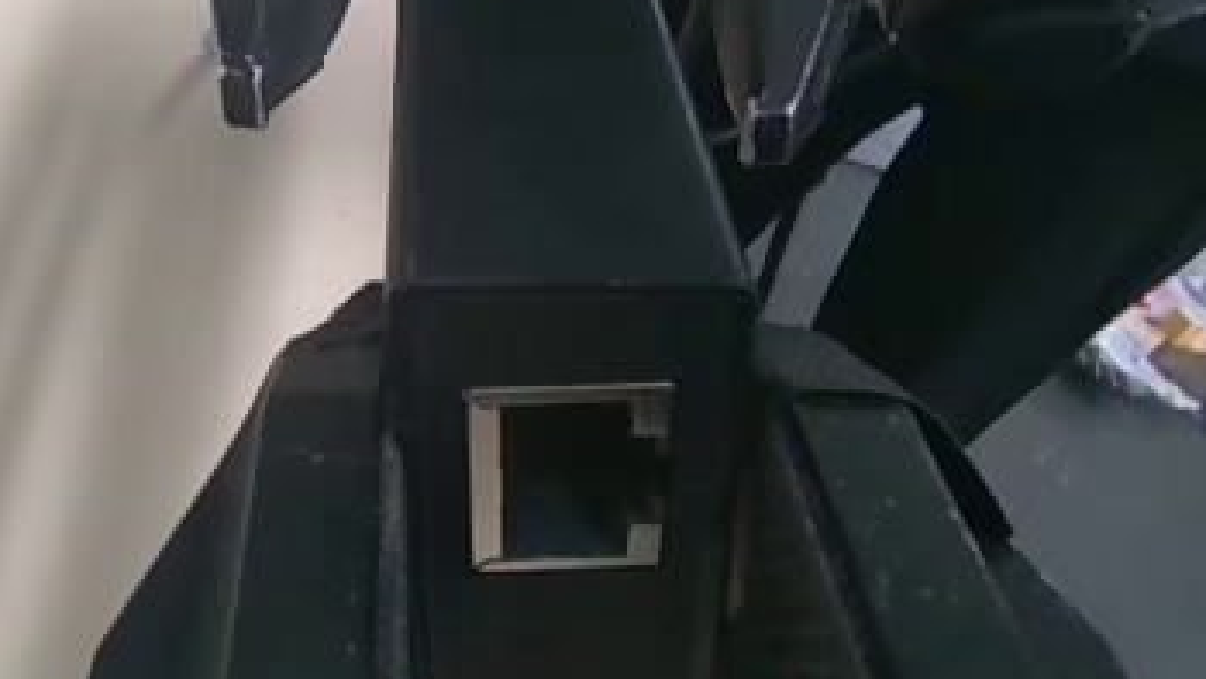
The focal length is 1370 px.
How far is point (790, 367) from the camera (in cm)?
7.9
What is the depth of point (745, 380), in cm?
8.0
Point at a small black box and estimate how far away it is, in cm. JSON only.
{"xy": [566, 274], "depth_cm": 7.7}
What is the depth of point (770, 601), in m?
0.074
